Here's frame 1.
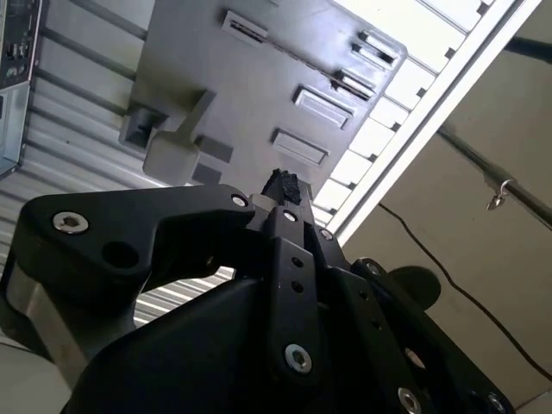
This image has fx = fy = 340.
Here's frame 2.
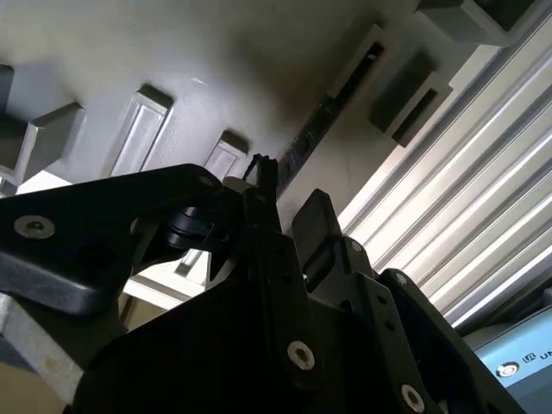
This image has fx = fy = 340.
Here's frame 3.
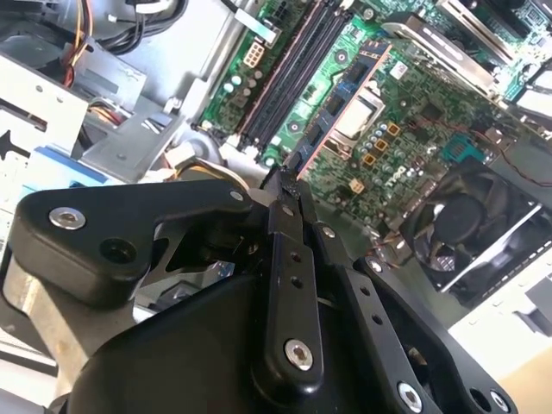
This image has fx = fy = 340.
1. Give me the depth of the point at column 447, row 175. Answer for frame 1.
About 129.5 centimeters
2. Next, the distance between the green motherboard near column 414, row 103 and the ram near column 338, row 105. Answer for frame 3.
About 18.3 centimeters
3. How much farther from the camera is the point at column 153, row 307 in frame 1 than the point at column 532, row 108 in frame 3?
17.7 centimeters
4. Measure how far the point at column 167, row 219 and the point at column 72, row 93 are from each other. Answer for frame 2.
About 12.2 centimeters
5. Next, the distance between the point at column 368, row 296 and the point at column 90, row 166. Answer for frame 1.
About 36.9 centimeters
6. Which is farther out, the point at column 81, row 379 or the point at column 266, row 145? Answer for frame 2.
The point at column 266, row 145
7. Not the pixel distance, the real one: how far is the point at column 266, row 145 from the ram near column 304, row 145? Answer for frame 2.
About 2.6 centimeters
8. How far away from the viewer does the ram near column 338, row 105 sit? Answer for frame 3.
About 18.0 centimeters
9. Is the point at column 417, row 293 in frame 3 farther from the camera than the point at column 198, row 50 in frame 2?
Yep
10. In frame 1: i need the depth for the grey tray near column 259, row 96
About 32.8 centimeters
